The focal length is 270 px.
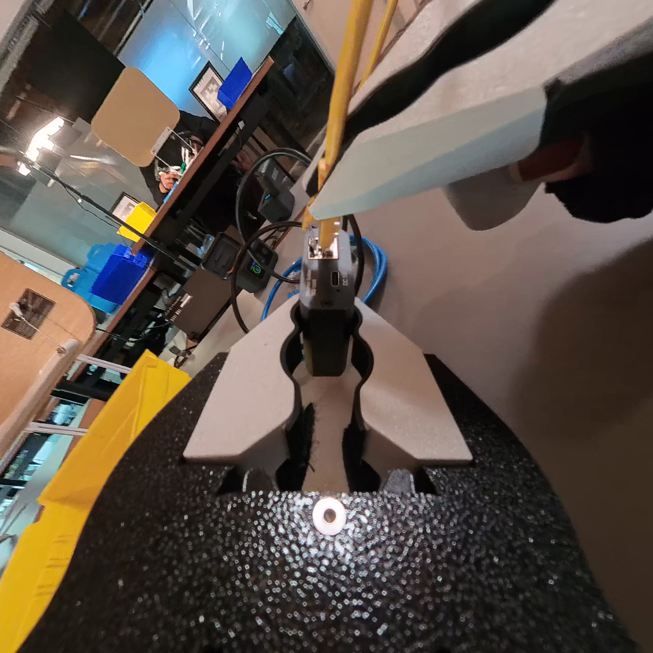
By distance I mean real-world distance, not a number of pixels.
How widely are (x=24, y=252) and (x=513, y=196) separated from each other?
4.41 meters

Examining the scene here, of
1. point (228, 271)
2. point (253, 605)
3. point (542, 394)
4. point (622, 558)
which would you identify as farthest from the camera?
point (228, 271)

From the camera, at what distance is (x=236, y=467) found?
2.45 inches

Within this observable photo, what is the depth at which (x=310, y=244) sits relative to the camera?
0.389ft

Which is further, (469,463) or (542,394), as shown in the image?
(542,394)

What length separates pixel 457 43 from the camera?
79 mm

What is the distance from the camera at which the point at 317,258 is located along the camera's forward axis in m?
0.12

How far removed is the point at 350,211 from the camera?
0.09 meters

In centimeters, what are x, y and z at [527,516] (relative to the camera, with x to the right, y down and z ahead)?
(3.9, 3.7, 5.3)

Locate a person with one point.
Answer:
(169, 169)

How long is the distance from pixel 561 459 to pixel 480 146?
13.1 cm

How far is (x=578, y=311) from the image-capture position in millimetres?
141

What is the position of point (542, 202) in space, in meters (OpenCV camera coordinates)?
(0.145, -0.083, 0.184)

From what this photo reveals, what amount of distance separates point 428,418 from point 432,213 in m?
0.23

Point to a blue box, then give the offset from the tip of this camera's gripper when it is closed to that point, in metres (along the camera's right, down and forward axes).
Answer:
(235, 83), offset (-0.518, -1.364, 1.401)

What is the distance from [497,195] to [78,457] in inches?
17.51

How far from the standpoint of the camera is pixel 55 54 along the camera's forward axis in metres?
0.99

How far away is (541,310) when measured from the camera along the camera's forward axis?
0.15 meters

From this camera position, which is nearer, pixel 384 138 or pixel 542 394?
pixel 384 138

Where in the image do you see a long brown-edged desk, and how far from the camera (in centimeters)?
(209, 152), 139.6 centimeters
